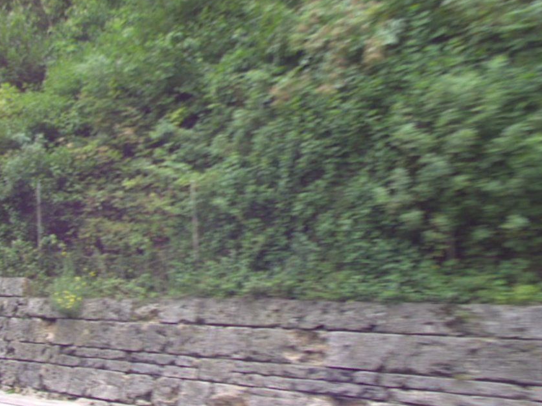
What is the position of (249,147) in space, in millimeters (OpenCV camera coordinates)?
(-297, -688, 8445)

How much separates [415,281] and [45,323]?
5133 mm

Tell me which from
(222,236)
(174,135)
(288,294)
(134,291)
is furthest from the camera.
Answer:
(174,135)

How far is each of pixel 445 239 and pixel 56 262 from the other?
5777mm

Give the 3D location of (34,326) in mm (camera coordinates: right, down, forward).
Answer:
(-3384, 1715, 8804)

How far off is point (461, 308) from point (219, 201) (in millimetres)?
3197

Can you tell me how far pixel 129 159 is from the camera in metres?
9.87

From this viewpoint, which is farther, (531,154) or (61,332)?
(61,332)

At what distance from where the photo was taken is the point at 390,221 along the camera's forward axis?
7.15 metres

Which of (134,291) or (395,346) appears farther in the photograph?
(134,291)

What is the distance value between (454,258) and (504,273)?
0.53 m

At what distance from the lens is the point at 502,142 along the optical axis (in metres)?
6.55

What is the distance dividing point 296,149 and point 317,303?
1885 millimetres

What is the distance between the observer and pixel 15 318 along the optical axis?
356 inches

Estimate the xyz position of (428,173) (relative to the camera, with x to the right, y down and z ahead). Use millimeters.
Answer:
(1541, -264, 7103)

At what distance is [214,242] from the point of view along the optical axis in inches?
322

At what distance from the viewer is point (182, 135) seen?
9.76m

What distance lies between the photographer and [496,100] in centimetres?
664

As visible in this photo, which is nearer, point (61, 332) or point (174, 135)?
point (61, 332)

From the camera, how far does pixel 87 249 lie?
964cm

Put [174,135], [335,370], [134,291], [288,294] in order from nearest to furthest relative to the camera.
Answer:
1. [335,370]
2. [288,294]
3. [134,291]
4. [174,135]

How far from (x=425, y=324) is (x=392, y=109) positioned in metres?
2.30

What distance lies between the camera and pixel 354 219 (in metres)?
7.23
